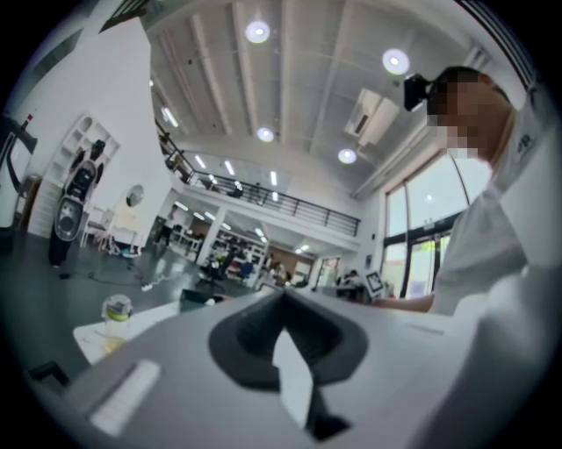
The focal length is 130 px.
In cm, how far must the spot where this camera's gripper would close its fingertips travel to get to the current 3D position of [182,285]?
298.7

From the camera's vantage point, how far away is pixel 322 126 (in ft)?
13.57

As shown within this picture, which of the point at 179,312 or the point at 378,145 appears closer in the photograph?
the point at 179,312

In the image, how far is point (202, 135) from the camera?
584.8cm

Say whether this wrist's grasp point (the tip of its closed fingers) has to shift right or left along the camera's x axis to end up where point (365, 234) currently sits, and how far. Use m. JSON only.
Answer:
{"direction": "right", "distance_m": 2.914}

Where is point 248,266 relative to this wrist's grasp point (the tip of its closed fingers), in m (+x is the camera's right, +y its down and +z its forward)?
(-1.064, 1.252, 3.939)

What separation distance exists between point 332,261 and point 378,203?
3.97 m

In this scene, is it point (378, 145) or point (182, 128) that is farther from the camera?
point (182, 128)

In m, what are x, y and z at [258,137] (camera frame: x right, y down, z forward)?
(-1.147, -4.339, 5.718)

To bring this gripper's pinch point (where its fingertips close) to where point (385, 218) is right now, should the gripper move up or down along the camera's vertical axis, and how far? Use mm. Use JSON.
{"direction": "up", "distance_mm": 270}

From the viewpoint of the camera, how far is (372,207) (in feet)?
13.79

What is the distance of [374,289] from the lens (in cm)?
27.7

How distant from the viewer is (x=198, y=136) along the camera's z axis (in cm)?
584.0

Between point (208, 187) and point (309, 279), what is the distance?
7182 mm

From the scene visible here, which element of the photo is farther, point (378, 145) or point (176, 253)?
point (176, 253)

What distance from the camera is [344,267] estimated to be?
192.69 inches

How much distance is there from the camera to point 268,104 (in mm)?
4057

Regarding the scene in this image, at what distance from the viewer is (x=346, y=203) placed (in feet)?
16.71

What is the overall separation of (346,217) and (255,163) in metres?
4.43

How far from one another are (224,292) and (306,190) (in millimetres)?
4536

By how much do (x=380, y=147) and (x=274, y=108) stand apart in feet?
13.93

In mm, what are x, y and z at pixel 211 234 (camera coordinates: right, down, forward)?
(-2485, 322, 4307)

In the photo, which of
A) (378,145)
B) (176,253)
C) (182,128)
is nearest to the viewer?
(378,145)

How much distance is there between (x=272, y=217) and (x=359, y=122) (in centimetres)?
376.2

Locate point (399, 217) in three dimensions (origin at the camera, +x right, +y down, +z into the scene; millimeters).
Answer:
(3508, -253, 3195)

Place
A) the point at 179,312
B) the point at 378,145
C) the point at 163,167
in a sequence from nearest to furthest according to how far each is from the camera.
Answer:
the point at 179,312
the point at 163,167
the point at 378,145

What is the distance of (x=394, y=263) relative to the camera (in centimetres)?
281.7
